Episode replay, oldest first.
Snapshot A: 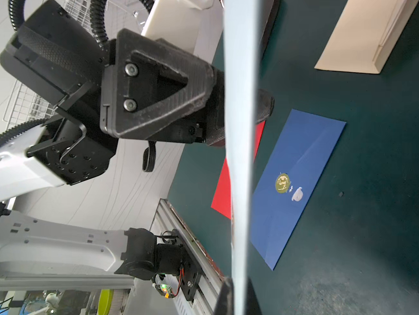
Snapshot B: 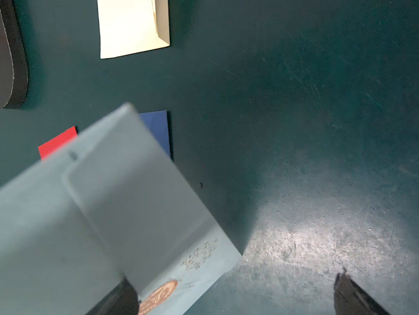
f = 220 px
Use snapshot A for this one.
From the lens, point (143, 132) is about 0.147 m away.
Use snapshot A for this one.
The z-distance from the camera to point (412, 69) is 0.222 m.
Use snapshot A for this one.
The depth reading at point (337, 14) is 0.340 m.
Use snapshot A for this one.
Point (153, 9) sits 0.165 m from the camera.
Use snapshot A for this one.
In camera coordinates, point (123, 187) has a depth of 0.762 m.
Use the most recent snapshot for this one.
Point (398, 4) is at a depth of 0.148 m.
